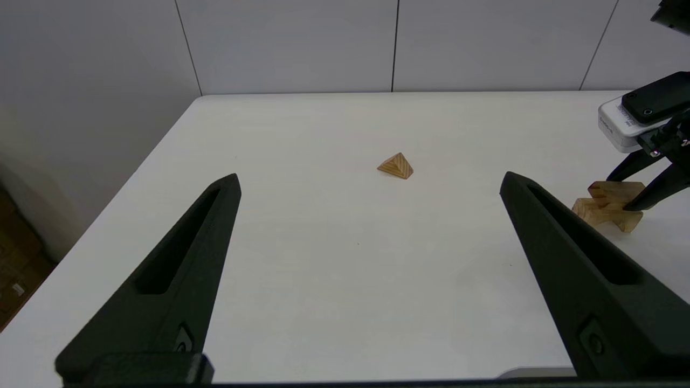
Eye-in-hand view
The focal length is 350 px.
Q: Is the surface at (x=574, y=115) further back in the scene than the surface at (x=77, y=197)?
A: no
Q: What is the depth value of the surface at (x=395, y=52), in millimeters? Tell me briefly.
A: I'd estimate 667 millimeters.
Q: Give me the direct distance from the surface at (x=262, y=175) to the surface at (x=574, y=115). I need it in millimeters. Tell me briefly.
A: The distance is about 564 millimeters.
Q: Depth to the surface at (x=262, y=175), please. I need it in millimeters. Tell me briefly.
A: The surface at (x=262, y=175) sits about 491 millimeters away.
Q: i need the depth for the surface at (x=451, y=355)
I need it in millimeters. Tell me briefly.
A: I'd estimate 290 millimeters.
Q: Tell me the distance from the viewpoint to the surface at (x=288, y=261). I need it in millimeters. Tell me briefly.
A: The surface at (x=288, y=261) sits about 368 millimeters away.
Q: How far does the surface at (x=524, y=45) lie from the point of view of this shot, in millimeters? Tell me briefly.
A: I'd estimate 660 millimeters.
